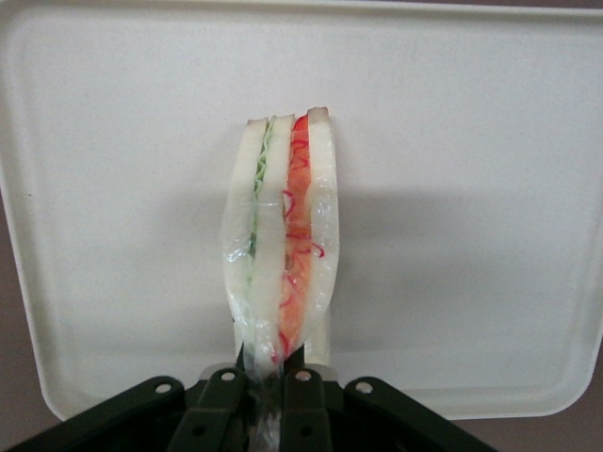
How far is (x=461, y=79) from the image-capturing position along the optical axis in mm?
211

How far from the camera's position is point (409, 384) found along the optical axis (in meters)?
0.26

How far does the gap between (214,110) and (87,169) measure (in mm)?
82

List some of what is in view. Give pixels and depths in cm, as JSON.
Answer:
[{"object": "sandwich", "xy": [281, 247], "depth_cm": 13.7}]

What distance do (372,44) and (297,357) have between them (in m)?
0.17

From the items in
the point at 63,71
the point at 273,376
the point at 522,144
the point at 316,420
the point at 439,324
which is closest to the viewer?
the point at 316,420

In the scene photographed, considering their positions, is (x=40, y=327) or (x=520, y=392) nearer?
(x=40, y=327)

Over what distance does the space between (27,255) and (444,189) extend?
0.853ft

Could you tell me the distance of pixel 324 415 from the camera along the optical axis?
0.300 feet

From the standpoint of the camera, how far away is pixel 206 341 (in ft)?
0.81

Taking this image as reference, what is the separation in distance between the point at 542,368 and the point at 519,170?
15.0cm

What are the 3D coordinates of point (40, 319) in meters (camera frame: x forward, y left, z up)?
(0.234, 0.170, -0.057)

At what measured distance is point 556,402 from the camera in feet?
0.90

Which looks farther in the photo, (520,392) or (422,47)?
(520,392)

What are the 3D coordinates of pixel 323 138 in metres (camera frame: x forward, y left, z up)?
(0.171, -0.009, 0.043)

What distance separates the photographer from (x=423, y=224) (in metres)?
0.23

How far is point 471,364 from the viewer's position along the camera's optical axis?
0.26 metres

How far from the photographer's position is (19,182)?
0.693 ft
